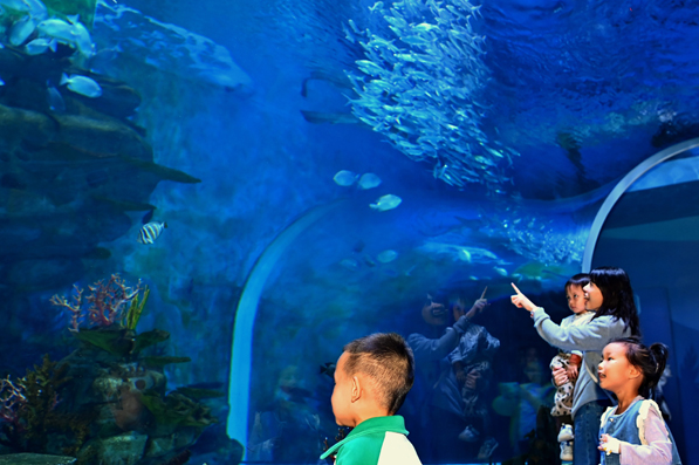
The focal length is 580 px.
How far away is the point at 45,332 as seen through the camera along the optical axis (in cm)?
474

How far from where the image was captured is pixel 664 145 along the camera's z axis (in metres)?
6.67

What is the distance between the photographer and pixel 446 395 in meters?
5.88

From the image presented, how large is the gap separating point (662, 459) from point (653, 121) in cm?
464

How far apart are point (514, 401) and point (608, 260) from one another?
3.24 m

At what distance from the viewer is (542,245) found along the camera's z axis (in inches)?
273

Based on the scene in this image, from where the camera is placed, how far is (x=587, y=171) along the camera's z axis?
6513 mm

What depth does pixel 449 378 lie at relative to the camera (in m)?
5.89

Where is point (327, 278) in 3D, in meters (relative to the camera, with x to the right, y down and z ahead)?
(-0.24, 0.52, 6.55)

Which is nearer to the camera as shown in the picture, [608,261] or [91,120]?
[91,120]

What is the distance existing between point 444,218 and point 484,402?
2.11 m

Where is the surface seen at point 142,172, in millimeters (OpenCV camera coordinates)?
(-1891, -537, 5480)

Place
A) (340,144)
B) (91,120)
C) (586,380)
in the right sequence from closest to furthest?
(586,380) < (91,120) < (340,144)

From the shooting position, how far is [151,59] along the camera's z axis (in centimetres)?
533

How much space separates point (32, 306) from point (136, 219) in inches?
46.6

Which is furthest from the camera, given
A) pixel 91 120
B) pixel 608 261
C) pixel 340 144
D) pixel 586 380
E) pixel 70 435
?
pixel 608 261

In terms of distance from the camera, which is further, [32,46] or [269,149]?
[269,149]

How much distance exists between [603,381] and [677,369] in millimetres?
6050

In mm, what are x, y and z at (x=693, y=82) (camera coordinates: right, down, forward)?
(3207, -1391, 5335)

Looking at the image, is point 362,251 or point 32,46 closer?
point 32,46

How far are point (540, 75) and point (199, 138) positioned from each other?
3.26m

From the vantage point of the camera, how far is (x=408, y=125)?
603 centimetres

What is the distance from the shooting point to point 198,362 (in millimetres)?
5785
